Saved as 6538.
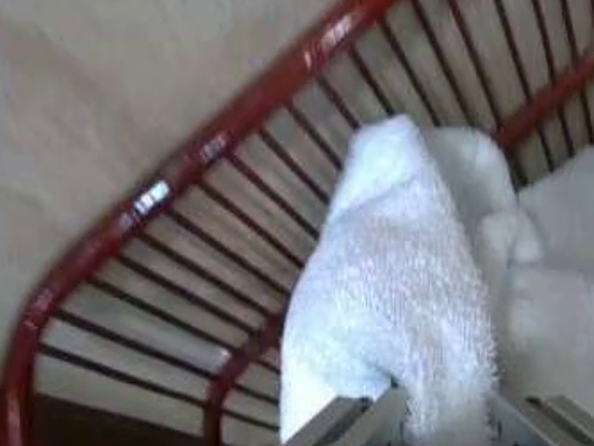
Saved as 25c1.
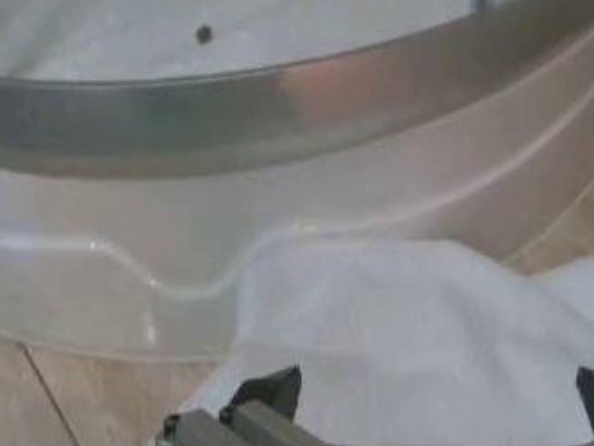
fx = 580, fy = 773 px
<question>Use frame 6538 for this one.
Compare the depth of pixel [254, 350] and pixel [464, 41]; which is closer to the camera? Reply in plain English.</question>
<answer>The nearer one is pixel [464, 41].</answer>
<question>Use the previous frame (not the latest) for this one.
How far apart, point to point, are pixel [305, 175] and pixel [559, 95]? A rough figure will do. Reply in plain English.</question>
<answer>I get 15 cm.</answer>
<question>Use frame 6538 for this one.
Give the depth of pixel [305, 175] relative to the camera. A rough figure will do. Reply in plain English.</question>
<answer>Around 32 cm.</answer>
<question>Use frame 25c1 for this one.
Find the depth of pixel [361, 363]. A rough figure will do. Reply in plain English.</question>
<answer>Around 40 cm.</answer>
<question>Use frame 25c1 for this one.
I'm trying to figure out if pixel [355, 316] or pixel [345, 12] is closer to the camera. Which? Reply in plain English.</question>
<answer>pixel [355, 316]</answer>
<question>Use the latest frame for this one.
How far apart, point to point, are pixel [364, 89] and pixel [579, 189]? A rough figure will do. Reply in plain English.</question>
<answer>Best guess: 28 cm.</answer>
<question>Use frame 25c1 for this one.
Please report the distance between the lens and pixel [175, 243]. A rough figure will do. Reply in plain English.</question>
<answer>Estimated at 49 cm.</answer>
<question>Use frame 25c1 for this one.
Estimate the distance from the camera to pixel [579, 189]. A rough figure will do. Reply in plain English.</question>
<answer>Maybe 58 cm.</answer>
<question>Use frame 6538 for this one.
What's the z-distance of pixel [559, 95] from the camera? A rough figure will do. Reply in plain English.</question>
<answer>Approximately 32 cm.</answer>
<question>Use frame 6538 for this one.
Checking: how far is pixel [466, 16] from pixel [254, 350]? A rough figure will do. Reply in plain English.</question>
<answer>Somewhere around 21 cm.</answer>
